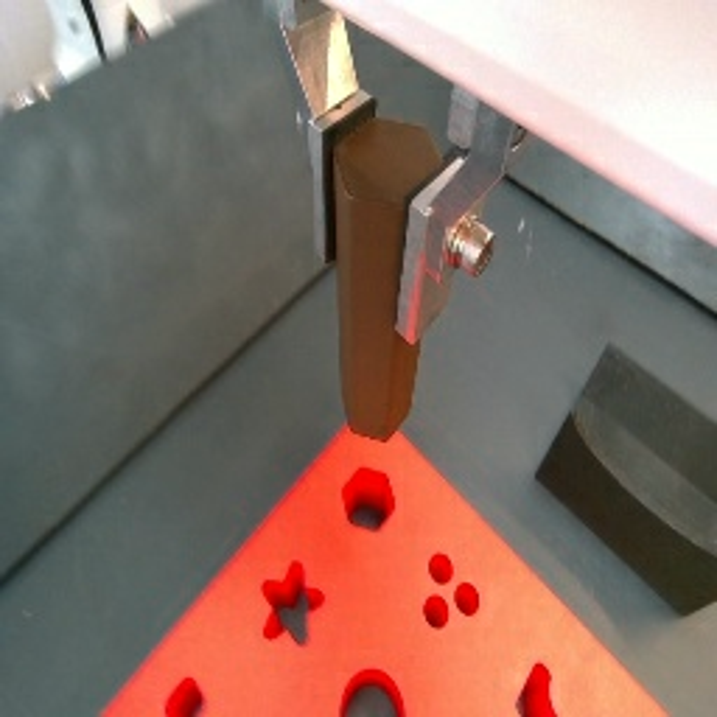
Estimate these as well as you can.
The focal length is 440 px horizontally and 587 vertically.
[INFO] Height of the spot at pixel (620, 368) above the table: 31 mm
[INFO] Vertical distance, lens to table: 327 mm
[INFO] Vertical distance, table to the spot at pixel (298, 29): 272 mm
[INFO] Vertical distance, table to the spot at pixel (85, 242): 100 mm
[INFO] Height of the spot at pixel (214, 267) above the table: 51 mm
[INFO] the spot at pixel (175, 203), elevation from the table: 90 mm
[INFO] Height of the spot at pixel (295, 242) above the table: 32 mm
